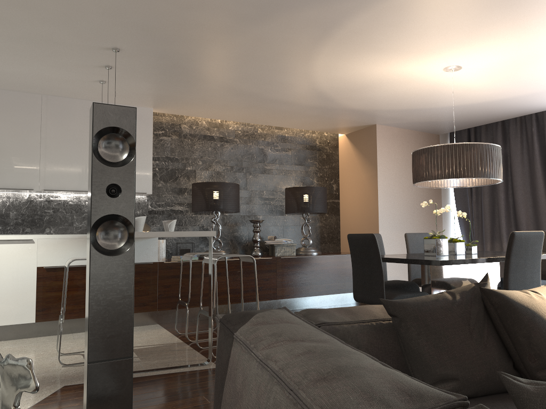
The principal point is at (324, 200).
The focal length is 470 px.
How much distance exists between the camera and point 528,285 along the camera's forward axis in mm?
3319

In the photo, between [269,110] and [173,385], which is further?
[269,110]

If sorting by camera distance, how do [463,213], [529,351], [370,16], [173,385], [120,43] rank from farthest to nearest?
[463,213]
[120,43]
[370,16]
[173,385]
[529,351]

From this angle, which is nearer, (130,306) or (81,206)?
(130,306)

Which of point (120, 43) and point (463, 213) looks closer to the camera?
point (120, 43)

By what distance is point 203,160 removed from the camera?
6248 mm

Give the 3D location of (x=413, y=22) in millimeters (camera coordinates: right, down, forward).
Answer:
(651, -1300, 3425)

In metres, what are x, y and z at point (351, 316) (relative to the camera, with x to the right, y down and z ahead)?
(0.10, 0.42, 1.67)

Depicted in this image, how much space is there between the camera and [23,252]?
14.9 ft

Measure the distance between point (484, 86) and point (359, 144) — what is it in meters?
2.32

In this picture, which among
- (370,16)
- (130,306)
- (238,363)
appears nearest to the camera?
(130,306)

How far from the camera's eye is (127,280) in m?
1.08

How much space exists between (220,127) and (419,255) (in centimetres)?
352

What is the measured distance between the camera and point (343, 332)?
5.20 feet

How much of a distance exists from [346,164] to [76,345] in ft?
14.3

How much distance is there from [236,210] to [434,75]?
2853mm

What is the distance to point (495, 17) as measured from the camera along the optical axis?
133 inches

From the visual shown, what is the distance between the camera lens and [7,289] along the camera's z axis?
444 cm

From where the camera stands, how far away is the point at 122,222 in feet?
3.58

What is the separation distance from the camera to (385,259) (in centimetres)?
395

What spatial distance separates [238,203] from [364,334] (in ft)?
14.8

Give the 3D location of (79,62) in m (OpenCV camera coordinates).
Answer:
(-2.15, -1.21, 4.11)

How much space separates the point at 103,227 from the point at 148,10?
103 inches
